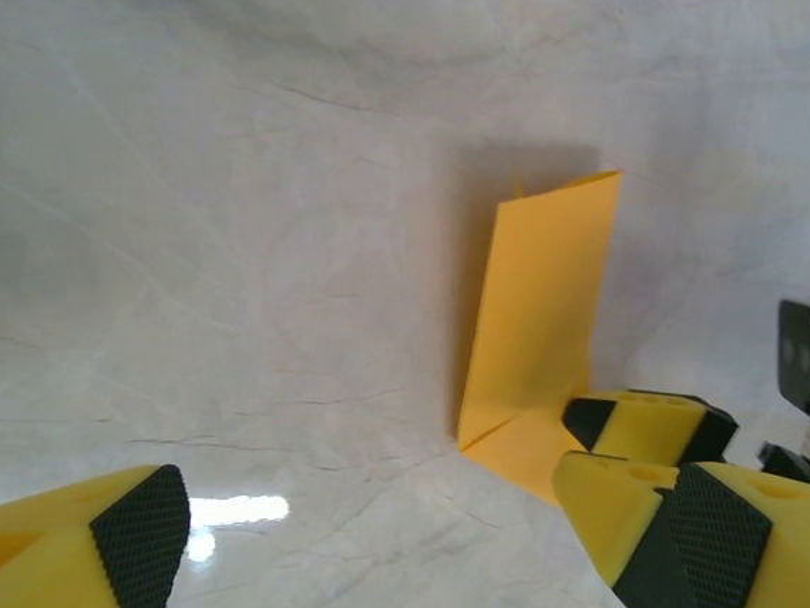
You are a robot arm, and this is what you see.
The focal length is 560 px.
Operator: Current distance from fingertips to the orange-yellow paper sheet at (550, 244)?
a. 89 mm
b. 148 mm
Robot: b. 148 mm
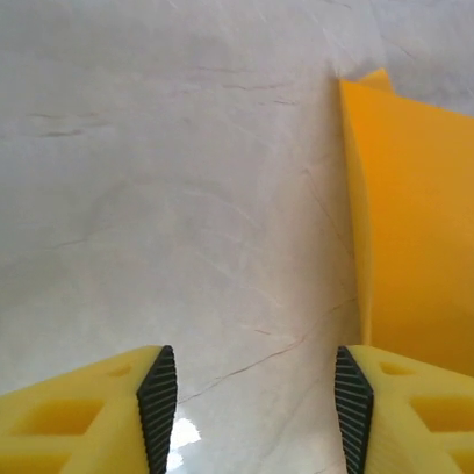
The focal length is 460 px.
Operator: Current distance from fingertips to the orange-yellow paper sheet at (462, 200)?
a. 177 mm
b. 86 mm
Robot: b. 86 mm
